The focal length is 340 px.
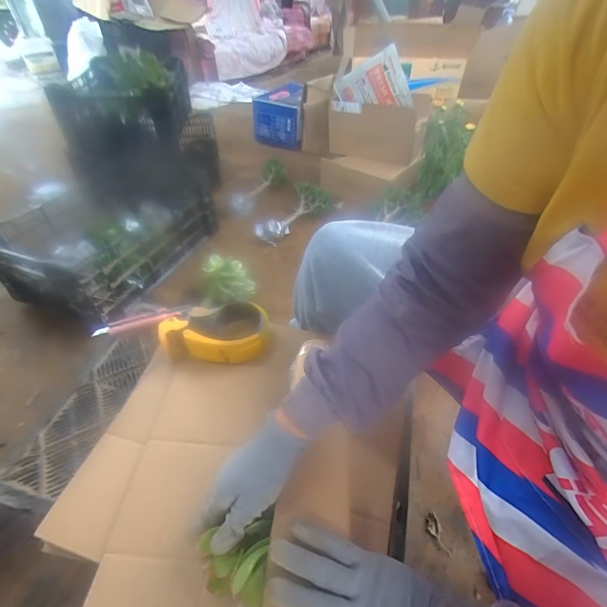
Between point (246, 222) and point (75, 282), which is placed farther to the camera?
point (246, 222)

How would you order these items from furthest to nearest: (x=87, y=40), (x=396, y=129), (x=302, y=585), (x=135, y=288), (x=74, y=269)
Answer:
(x=87, y=40)
(x=396, y=129)
(x=135, y=288)
(x=74, y=269)
(x=302, y=585)

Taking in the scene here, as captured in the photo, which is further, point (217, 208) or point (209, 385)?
point (217, 208)

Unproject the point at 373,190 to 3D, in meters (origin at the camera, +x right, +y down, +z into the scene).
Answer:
(0.301, -0.490, 1.478)

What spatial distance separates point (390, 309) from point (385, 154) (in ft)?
4.454

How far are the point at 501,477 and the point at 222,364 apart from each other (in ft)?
1.375

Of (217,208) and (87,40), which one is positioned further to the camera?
(87,40)

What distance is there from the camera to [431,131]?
1.213 meters

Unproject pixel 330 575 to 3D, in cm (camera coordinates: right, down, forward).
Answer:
(2.3, 23.1, 29.0)

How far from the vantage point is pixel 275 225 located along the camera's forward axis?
133.8 centimetres

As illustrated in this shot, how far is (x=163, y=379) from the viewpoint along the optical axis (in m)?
0.547

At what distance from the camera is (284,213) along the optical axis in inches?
68.50

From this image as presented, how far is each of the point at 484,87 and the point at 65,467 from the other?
5.291 ft

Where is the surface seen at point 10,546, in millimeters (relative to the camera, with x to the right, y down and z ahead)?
(-549, 456, 640)

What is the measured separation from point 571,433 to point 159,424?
486mm

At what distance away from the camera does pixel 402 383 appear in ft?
1.087

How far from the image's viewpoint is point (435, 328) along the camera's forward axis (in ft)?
1.033

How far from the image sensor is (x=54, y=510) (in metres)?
0.427

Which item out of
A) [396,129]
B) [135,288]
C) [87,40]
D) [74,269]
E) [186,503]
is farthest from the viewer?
[87,40]

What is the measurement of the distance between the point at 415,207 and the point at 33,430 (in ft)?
4.190

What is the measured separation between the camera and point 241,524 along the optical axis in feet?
1.048

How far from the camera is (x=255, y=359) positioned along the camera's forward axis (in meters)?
0.594

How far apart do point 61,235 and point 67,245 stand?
1.44 inches
